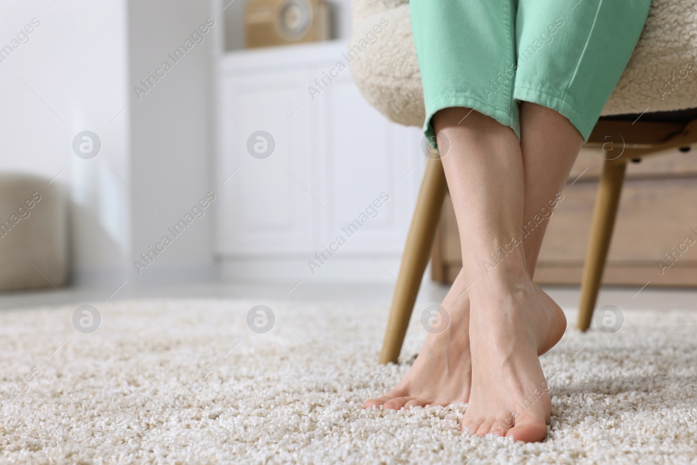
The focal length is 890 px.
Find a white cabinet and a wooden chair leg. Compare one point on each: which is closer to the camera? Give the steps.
White cabinet: at (309, 169), depth ≈ 290.6 cm
Wooden chair leg: at (414, 259), depth ≈ 104.0 cm
Comparison: 104.0 < 290.6
Answer: wooden chair leg
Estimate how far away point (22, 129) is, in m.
2.866
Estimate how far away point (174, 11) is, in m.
2.906
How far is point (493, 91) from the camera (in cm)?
82.4
